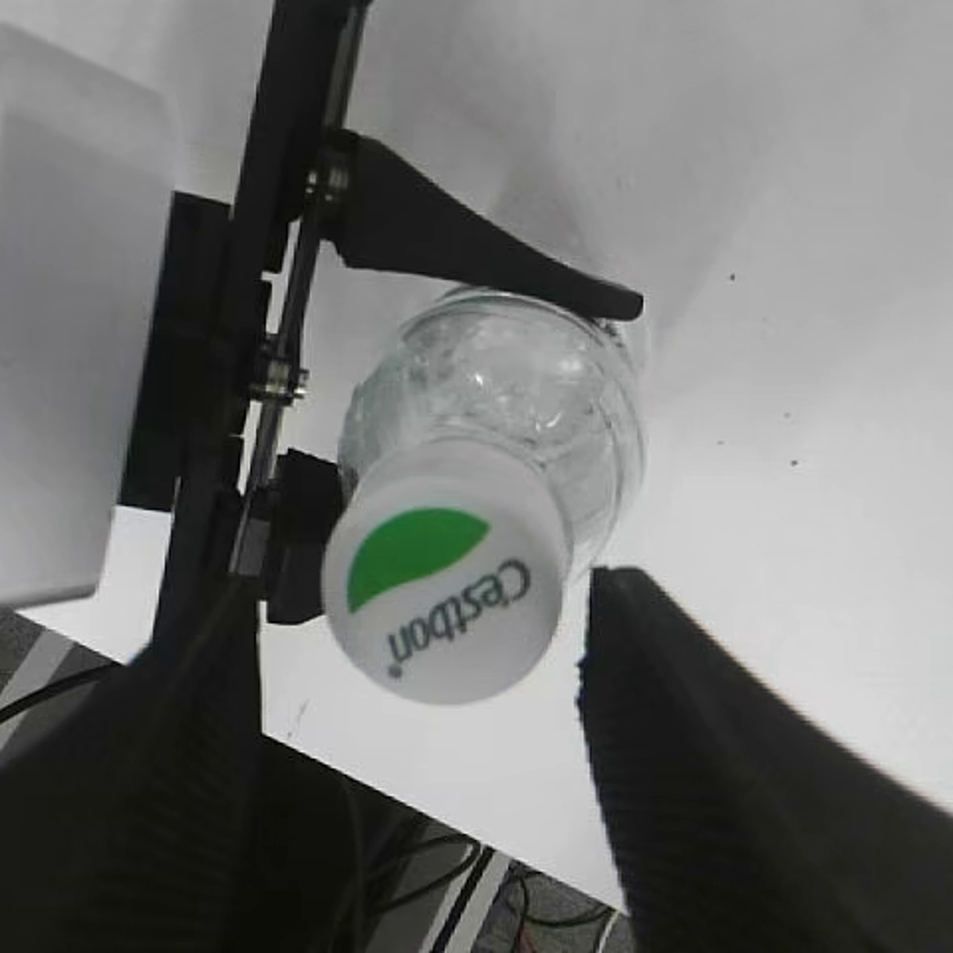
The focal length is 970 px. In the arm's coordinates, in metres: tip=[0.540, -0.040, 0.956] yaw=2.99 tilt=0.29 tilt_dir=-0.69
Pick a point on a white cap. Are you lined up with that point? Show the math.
White cap: at (449, 550)
Going straight down, the gripper lands at: (425, 641)
Offset right in the picture: about 0.002 m
Offset up in the picture: about 0.012 m
Picture right, in the arm's axes = (cos(yaw), sin(yaw)) = (cos(2.99), sin(2.99)) = (-0.989, 0.151)
Picture up, in the arm's axes = (-sin(yaw), cos(yaw)) = (-0.151, -0.989)
Move = offset right * picture right + offset up * picture up = 0.002 * (-0.989, 0.151) + 0.012 * (-0.151, -0.989) = (-0.004, -0.012) m
New position = tip + move = (0.540, -0.040) + (-0.004, -0.012) = (0.536, -0.052) m
Distance to move = sqrt((-0.004)^2 + (-0.012)^2) = 0.013 m
Lined up (within 0.02 m)? 0.013 < 0.02, so yes
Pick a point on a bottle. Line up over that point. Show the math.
Bottle: at (493, 455)
Going straight down, the gripper lands at: (425, 641)
Offset right in the picture: about 0.006 m
Offset up in the picture: about 0.021 m
Picture right, in the arm's axes = (cos(yaw), sin(yaw)) = (cos(2.99), sin(2.99)) = (-0.989, 0.151)
Picture up, in the arm's axes = (-sin(yaw), cos(yaw)) = (-0.151, -0.989)
Move = offset right * picture right + offset up * picture up = 0.006 * (-0.989, 0.151) + 0.021 * (-0.151, -0.989) = (-0.009, -0.020) m
New position = tip + move = (0.540, -0.040) + (-0.009, -0.020) = (0.531, -0.060) m
Distance to move = sqrt((-0.009)^2 + (-0.020)^2) = 0.022 m
Lined up before moving (within 0.02 m)? 0.022 >= 0.02, so no
